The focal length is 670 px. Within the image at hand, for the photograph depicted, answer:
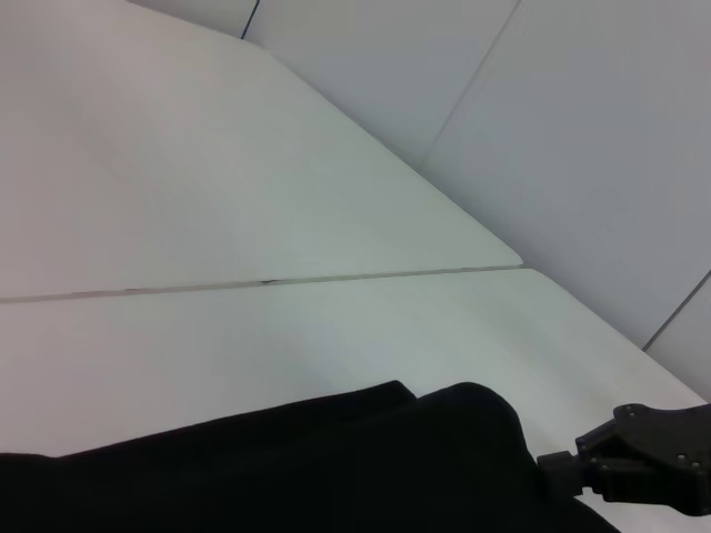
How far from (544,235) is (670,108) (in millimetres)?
199

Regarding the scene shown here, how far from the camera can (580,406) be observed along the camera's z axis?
0.554 m

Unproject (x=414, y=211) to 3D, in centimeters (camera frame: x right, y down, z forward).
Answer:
(7.6, -6.7, 77.0)

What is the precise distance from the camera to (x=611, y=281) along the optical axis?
0.811 meters

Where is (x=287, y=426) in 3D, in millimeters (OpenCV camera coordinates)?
(-29, 74, 321)

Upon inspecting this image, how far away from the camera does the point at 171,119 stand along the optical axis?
0.615 meters

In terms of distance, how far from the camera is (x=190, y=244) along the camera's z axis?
447 millimetres

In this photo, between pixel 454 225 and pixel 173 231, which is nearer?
pixel 173 231

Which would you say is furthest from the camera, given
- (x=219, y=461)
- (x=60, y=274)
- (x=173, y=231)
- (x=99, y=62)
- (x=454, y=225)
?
(x=454, y=225)

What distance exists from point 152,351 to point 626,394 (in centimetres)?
46.3

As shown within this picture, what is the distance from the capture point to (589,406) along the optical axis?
563mm

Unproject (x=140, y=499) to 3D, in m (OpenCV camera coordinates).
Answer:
(-0.075, 0.083, 0.248)

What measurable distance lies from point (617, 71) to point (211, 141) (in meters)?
0.480

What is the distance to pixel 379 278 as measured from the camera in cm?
56.1

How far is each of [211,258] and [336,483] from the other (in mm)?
198

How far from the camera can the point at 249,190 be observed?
1.874 feet

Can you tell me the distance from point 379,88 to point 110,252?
2.130 feet

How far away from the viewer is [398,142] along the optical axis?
0.956 meters

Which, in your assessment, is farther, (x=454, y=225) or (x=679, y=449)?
(x=454, y=225)

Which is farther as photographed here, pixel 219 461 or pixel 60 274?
pixel 60 274

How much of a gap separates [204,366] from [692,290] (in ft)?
2.023

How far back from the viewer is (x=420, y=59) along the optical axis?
3.036 ft

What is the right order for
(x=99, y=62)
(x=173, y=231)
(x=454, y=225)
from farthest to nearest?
1. (x=454, y=225)
2. (x=99, y=62)
3. (x=173, y=231)
